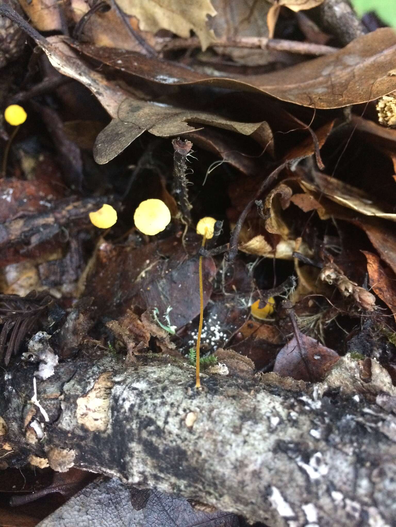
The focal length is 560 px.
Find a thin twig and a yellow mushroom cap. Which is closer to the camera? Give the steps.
Thin twig: at (248, 44), depth ≈ 14.8 cm
Yellow mushroom cap: at (151, 216), depth ≈ 12.8 cm
Depths: 12.8 < 14.8
Answer: yellow mushroom cap
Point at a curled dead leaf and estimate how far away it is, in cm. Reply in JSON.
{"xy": [304, 359], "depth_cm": 12.0}
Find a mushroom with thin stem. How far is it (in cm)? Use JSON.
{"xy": [206, 233], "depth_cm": 13.2}
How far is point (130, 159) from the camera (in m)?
0.156
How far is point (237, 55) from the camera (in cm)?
15.1
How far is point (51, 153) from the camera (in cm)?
16.1
